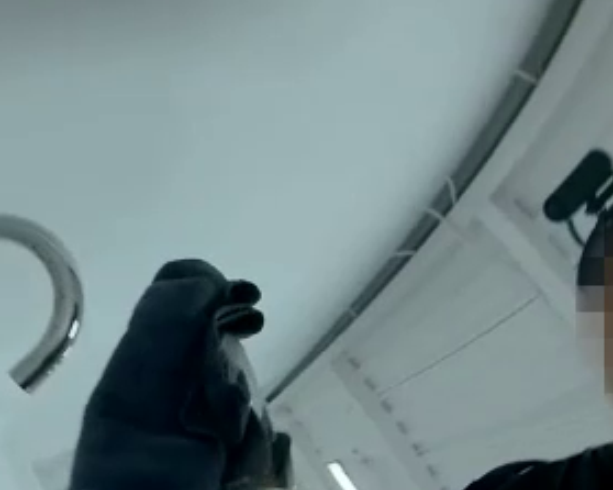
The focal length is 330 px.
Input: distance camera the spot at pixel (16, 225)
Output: Looks like 0.184 metres.
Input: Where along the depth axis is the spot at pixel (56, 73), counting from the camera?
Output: 0.227 metres.
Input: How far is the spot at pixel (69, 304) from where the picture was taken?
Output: Looks like 0.185 metres.
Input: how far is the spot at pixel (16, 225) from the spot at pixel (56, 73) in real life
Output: Best guess: 0.142 metres.
